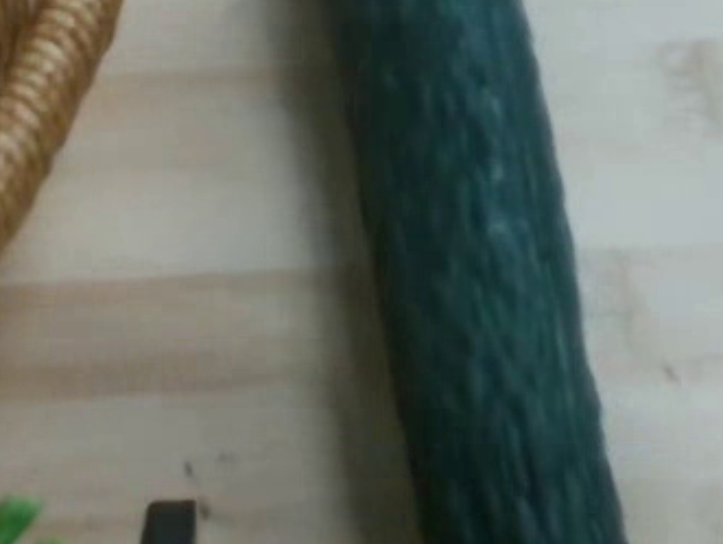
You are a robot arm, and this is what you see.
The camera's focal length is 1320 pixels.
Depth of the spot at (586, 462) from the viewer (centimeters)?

The spot at (586, 462) sits about 22.2 centimeters away.

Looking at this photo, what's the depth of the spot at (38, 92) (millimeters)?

Around 195 millimeters.

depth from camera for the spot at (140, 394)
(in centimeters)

25.6 centimeters.

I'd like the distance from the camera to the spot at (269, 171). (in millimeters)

Looks like 277 millimeters.

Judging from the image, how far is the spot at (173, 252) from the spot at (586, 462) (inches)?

I get 3.8 inches.

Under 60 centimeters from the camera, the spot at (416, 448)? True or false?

true

